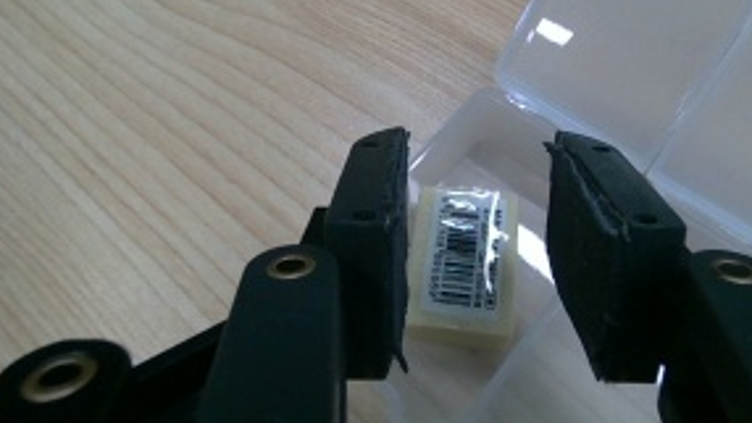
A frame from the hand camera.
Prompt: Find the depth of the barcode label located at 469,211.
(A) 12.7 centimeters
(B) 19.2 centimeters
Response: A

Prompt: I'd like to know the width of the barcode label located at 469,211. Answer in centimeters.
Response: 1.5 centimeters

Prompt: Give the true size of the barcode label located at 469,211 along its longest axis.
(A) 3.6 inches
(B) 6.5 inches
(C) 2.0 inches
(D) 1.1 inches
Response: D

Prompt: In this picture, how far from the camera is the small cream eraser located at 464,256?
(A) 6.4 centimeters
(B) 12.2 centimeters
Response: B

